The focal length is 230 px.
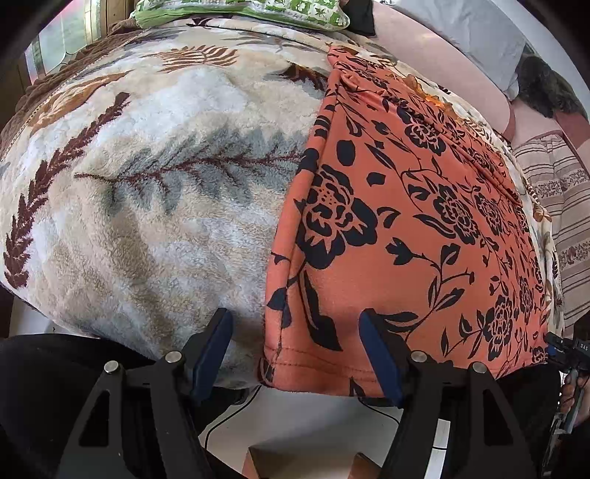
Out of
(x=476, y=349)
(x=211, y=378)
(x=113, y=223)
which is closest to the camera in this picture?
(x=211, y=378)

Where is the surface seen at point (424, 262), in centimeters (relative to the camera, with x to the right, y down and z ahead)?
(9.3, 0.6, 14.2)

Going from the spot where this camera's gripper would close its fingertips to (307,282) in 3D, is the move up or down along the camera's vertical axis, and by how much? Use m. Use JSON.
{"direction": "up", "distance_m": 0.020}

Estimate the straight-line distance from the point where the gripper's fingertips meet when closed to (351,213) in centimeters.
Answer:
7.1

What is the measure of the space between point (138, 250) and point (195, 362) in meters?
0.07

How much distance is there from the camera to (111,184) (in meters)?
0.10

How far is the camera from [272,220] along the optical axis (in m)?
0.13

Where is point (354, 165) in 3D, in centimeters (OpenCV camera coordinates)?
(4.5, -6.6, 15.6)

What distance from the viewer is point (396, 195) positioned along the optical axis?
0.516ft

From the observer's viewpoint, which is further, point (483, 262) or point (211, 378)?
point (483, 262)

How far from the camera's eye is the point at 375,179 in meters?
0.16

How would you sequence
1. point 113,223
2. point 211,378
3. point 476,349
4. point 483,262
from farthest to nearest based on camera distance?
point 483,262 → point 476,349 → point 113,223 → point 211,378

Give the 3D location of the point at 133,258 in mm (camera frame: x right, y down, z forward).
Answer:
(-86, 2, 99)

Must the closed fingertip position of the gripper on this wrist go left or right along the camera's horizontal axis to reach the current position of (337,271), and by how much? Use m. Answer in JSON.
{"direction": "right", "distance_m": 0.024}

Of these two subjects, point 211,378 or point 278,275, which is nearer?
point 211,378

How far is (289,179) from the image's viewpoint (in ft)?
0.45

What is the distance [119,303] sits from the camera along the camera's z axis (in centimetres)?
9.5

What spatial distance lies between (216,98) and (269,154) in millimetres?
74

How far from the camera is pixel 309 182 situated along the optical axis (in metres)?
0.13

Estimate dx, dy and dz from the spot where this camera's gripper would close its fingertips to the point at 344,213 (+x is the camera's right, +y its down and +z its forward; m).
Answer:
(0.031, -0.060, 0.006)

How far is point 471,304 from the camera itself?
0.14m

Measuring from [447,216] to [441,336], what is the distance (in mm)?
107

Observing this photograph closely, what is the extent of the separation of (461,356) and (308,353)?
0.419 ft

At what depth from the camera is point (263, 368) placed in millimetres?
102

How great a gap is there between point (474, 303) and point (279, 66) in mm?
326

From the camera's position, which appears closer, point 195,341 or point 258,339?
point 195,341
